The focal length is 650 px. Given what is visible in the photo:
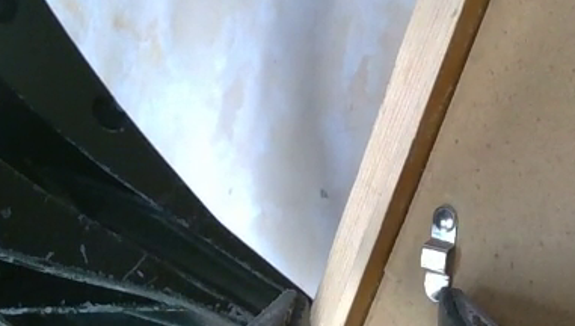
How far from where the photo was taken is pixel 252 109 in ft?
0.838

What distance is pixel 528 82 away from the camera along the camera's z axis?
13.1 centimetres

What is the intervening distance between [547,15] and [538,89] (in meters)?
0.015

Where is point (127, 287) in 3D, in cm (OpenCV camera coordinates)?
(-3.7, 3.0, 16.2)

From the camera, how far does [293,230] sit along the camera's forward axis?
230 mm

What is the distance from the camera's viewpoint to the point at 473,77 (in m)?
0.144

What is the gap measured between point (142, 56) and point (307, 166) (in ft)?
0.524

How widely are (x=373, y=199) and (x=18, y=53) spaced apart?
85mm

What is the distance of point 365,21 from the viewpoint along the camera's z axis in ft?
0.652

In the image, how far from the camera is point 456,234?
147 millimetres

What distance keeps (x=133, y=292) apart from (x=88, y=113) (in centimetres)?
4.3

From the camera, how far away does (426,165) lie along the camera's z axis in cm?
15.6

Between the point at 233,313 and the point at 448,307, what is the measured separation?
6.7 centimetres

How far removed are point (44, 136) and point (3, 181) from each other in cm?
1.7

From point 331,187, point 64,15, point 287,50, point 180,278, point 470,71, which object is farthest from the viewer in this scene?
point 64,15

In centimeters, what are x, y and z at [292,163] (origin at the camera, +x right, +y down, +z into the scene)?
(0.2, 0.0, 23.2)

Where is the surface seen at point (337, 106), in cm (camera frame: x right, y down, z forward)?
(1.6, -1.8, 21.0)

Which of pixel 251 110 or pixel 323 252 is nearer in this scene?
pixel 323 252

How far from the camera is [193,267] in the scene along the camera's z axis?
0.175 metres

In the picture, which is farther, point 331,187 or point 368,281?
point 331,187

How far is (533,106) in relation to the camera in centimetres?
13.0

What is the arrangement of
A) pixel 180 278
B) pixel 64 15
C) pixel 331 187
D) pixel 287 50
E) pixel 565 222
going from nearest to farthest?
pixel 565 222 → pixel 180 278 → pixel 331 187 → pixel 287 50 → pixel 64 15
